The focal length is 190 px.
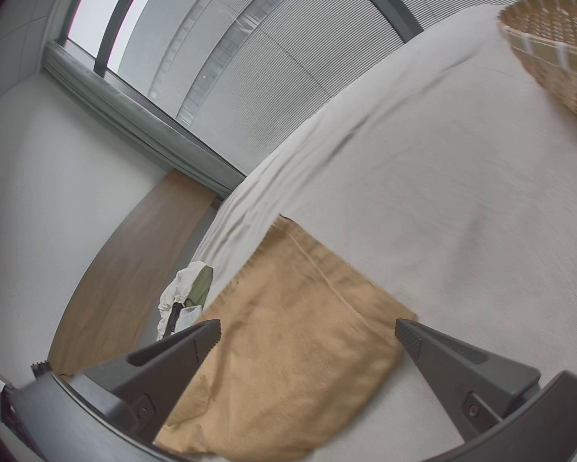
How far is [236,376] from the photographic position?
0.189 meters

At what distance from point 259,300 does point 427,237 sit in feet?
0.685

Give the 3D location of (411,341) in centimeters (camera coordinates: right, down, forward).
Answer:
(5.7, 5.3, 6.9)

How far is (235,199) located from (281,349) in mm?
957

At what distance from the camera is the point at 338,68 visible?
72.7 centimetres

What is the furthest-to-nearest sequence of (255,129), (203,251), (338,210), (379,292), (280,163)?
(255,129) → (203,251) → (280,163) → (338,210) → (379,292)

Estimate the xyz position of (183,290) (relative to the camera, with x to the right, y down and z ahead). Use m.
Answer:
(-0.331, 0.184, 0.529)

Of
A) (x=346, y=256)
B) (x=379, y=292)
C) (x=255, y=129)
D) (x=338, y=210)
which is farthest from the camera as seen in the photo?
(x=255, y=129)

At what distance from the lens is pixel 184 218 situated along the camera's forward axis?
3.680 ft

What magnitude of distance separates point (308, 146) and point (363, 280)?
0.493m

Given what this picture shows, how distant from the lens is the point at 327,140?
0.436 m

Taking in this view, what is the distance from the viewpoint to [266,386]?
0.147m

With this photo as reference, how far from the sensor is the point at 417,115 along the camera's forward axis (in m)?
0.206

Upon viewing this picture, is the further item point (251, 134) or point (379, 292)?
point (251, 134)

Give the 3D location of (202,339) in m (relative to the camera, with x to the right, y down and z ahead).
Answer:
(-0.043, 0.053, 0.080)

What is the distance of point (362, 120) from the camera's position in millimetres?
341

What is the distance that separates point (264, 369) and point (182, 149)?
52.42 inches

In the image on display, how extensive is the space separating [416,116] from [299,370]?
1.137 feet

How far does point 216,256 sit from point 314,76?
3.263 ft

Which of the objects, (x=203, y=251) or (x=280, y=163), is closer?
(x=280, y=163)

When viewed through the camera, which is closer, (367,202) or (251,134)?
(367,202)

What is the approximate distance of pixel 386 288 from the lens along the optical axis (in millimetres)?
126

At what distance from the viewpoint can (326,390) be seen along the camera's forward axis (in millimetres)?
105
